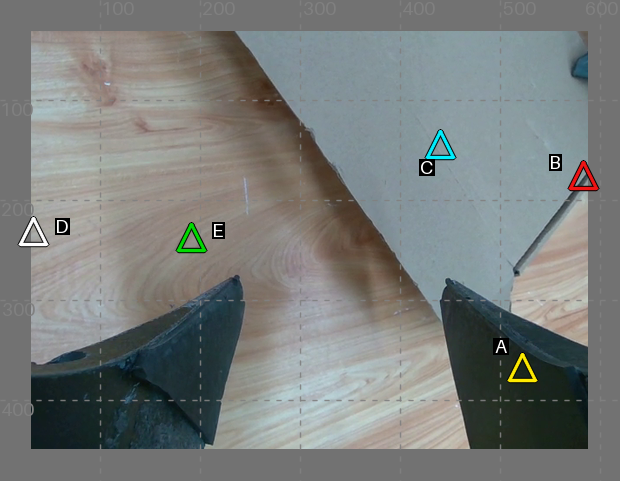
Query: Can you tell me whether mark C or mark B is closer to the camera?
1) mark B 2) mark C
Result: 2
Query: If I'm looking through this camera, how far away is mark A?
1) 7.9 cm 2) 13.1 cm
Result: 1
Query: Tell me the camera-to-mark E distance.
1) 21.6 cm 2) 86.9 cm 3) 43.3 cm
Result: 1
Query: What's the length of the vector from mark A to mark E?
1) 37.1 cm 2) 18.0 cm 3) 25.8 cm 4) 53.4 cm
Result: 2
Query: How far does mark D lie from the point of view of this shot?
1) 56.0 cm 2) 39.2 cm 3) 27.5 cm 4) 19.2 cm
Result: 4
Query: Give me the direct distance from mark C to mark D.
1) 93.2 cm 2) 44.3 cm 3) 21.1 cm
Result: 3
